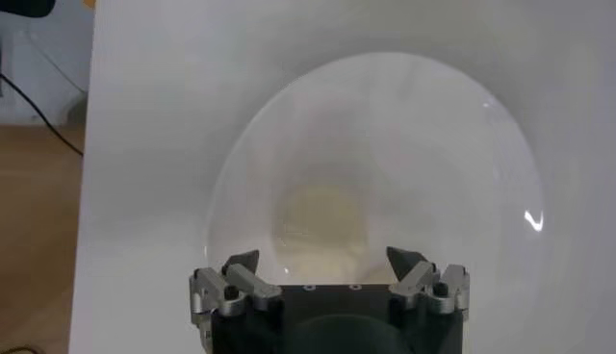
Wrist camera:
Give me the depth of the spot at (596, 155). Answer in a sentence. The estimated depth of the spot at (596, 155) from the camera is 325 millimeters.
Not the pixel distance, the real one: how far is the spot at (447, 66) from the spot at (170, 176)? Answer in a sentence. The distance of the spot at (447, 66) from the spot at (170, 176) is about 238 millimeters.
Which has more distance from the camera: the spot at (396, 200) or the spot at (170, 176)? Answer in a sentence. Of the spot at (170, 176) and the spot at (396, 200), the one farther from the camera is the spot at (396, 200).
